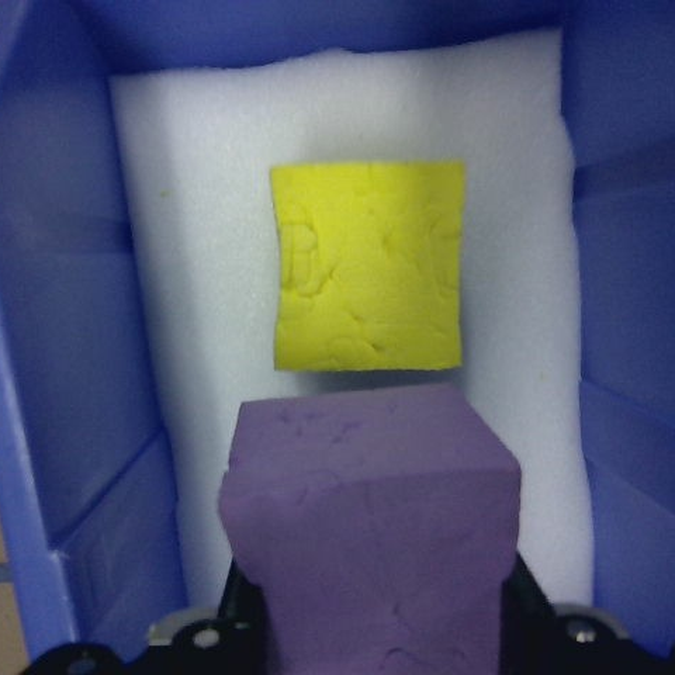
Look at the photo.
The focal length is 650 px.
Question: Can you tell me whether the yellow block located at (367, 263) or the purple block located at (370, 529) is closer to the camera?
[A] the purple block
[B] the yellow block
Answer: A

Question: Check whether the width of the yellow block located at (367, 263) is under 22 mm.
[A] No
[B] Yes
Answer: A

